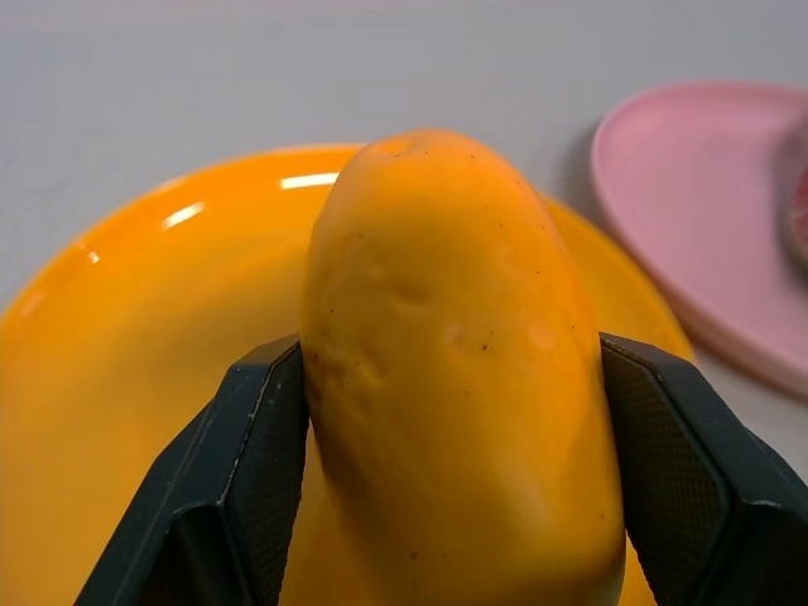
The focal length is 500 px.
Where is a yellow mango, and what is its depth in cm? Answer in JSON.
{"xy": [458, 407], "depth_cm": 6.9}
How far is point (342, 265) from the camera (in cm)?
8.4
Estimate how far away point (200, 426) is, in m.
0.067
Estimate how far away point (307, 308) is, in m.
0.089
